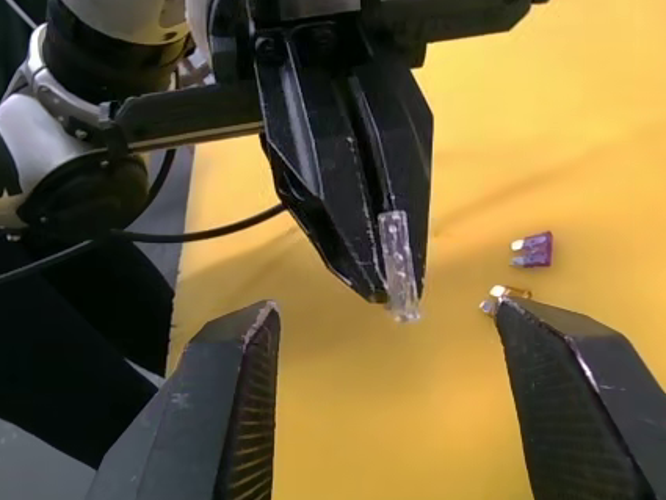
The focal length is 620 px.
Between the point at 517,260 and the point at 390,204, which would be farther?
the point at 517,260

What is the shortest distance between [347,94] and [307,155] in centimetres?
2.3

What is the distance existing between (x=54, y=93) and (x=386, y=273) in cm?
23.2

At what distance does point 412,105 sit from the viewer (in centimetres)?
14.0

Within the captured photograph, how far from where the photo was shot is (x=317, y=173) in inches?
4.79

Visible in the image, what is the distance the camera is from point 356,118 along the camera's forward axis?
0.444ft

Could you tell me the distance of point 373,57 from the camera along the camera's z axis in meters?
0.15

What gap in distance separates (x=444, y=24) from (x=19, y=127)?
0.22m

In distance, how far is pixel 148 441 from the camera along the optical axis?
2.48 inches

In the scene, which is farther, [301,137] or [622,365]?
[301,137]

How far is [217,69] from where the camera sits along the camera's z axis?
170 millimetres

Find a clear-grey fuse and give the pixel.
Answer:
(400, 264)

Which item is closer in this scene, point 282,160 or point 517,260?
point 282,160

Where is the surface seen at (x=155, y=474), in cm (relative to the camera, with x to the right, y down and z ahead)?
(-1.7, 2.2, 5.9)

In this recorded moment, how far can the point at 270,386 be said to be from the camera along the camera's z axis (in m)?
0.09

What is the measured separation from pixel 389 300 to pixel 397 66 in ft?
0.22

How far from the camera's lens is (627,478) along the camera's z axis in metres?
0.06

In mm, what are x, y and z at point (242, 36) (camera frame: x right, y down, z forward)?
(-24, -55, 160)
